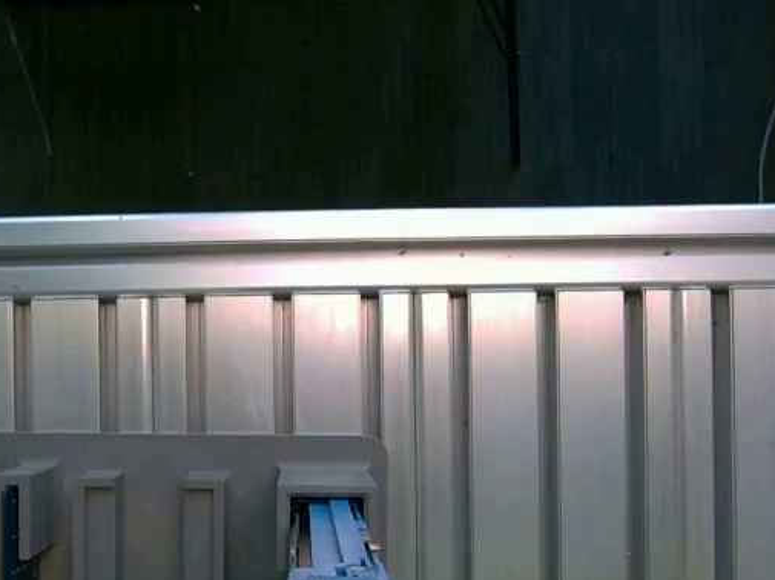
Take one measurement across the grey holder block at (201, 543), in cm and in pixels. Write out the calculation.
Physical size ≈ 1.8 cm
Edge pixels: (183, 543), (224, 543)
Apparent size = 224 - 183 = 41 px
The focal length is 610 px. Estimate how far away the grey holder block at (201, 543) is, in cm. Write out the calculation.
Depth = focal length × physical size / apparent size = 610 × 1.8 / 41 = 26.8 cm
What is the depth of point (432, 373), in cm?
27.4
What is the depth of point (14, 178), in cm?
110.5
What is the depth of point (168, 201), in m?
1.099
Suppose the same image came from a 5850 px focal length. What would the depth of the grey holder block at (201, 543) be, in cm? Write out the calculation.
Depth = focal length × physical size / apparent size = 5850 × 1.8 / 41 = 256.8 cm
